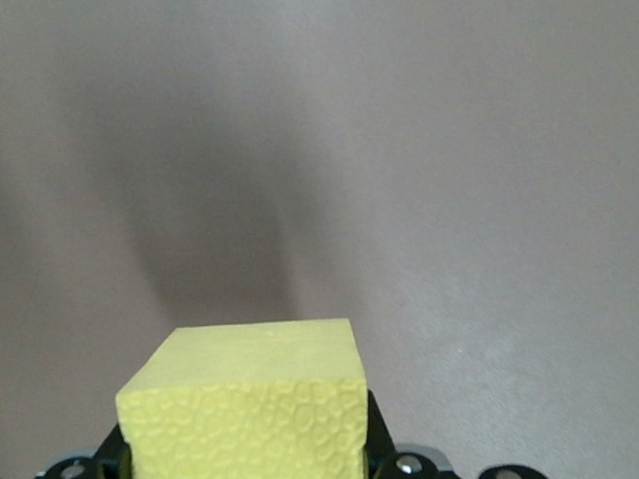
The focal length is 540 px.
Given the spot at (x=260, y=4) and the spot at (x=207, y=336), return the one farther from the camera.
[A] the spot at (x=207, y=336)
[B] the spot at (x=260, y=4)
B
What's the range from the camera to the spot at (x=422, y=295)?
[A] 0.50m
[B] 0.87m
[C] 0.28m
C
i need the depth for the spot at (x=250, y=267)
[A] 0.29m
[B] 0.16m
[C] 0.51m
A
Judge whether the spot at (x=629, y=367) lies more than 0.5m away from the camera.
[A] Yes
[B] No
B
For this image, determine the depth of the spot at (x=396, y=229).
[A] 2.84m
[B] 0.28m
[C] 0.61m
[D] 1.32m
B
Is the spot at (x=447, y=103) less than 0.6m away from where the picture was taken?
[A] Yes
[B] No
A
